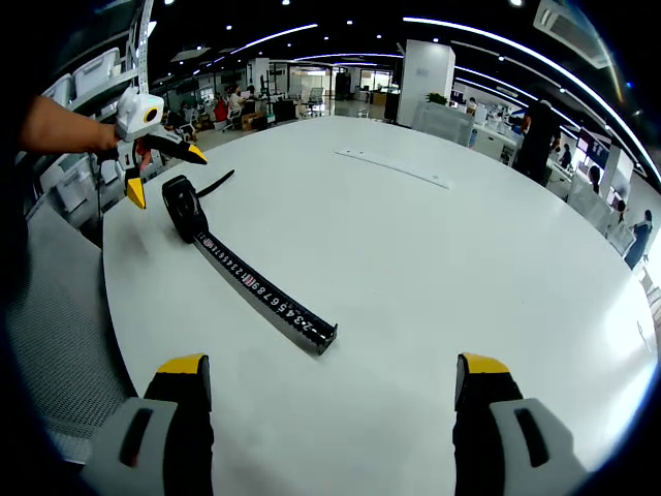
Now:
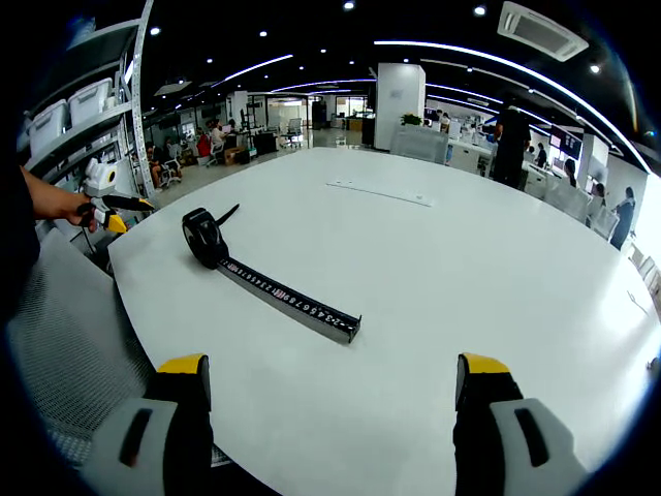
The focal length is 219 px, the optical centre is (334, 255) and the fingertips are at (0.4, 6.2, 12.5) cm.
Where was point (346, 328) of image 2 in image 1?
[317, 337]
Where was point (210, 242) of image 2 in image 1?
[186, 213]
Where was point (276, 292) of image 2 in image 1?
[245, 278]
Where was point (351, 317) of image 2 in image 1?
[326, 324]
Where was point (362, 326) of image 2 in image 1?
[338, 334]
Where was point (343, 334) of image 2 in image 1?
[312, 344]
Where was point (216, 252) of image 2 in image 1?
[194, 224]
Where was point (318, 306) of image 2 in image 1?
[289, 302]
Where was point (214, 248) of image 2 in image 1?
[192, 220]
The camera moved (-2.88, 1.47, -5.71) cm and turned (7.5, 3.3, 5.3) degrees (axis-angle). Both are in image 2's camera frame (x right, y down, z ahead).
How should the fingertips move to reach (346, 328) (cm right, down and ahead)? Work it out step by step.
In image 1: (317, 337)
Lens distortion: small
With the camera's turn undone = (317, 337) rotated by (-7.5, -3.3, -5.3) degrees = (312, 374)
Shift in y = 374 - 328 = 46 px
Pixels from centre = 374 - 255 = 119 px
Depth = (focal length * move down - pixels from centre * move ahead) / shift = (219 * 1.47 - 119 * (-5.71)) / 46 = (321.93 - (-679.49)) / 46 = 1001.42 / 46 = 21.8 cm
Right of the camera ~ 1.2 cm
Down from the camera ~ 7.5 cm
From the fingertips = (right, down, depth) - fingertips = (1.2, 7.5, 21.8) - (0.4, 6.2, 12.5) = (0.8, 1.3, 9.3) cm
Between the fingers? no
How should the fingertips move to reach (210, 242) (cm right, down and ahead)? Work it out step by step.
In image 1: (186, 213)
Lens distortion: too large to triangulate
Estimated depth ~ 29.3 cm
Right of the camera ~ -18.8 cm
Down from the camera ~ -2.0 cm
From the fingertips = (right, down, depth) - fingertips = (-18.8, -2.0, 29.3) - (0.4, 6.2, 12.5) = (-19.2, -8.2, 16.8) cm
Between the fingers? no
